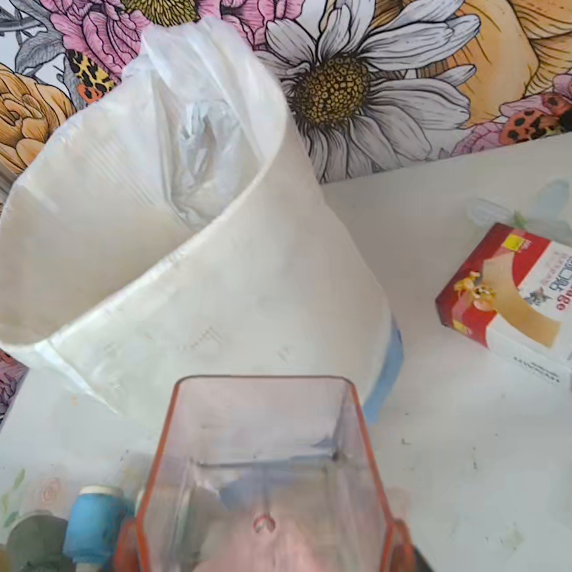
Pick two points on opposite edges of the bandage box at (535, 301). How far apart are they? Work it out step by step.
Real size: about 11.2 cm
Edge pixels: (507, 357), (566, 245)
Size in pixels = sqrt((566 - 507)^2 + (357 - 245)^2) = 127 px
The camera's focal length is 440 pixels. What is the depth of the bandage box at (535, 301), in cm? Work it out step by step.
Depth = focal length * real size / size in pixels = 440 * 11.2 / 127 = 38.8 cm
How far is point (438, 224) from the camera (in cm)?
54.0
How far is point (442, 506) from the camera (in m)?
0.397
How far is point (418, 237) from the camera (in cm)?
54.3
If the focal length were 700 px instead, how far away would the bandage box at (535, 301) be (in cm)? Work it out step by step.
Depth = focal length * real size / size in pixels = 700 * 11.2 / 127 = 61.7 cm
